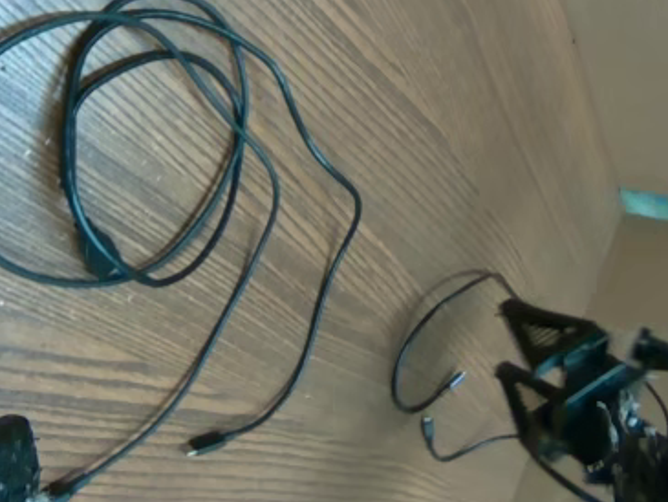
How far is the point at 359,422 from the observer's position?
0.548 m

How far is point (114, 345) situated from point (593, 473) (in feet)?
1.189

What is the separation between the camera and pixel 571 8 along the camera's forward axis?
2.217 feet

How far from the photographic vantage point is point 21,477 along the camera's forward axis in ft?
0.299

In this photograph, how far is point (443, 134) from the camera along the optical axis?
0.544 metres

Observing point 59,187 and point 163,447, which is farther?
point 163,447

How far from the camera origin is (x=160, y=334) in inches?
14.08

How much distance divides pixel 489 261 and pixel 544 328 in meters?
0.192

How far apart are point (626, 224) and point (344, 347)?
74.3cm

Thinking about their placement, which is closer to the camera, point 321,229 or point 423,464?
point 321,229

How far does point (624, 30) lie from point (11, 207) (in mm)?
668

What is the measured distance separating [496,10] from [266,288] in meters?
0.358

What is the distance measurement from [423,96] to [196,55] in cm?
23.2

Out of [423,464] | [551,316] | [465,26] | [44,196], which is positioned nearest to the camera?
[44,196]

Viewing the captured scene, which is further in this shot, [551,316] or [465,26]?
[465,26]

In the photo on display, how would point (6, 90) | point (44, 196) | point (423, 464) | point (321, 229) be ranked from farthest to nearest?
point (423, 464), point (321, 229), point (44, 196), point (6, 90)

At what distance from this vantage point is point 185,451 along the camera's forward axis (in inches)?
15.55

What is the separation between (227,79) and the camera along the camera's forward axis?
0.351 meters

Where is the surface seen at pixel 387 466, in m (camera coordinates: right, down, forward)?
(0.054, 0.218, 0.607)

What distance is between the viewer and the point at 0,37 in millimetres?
257

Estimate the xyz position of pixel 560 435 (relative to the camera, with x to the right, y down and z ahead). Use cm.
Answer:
(18.0, 14.6, 47.3)

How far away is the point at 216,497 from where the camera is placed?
428mm

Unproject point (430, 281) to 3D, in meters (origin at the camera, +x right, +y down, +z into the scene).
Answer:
(0.096, 0.030, 0.588)
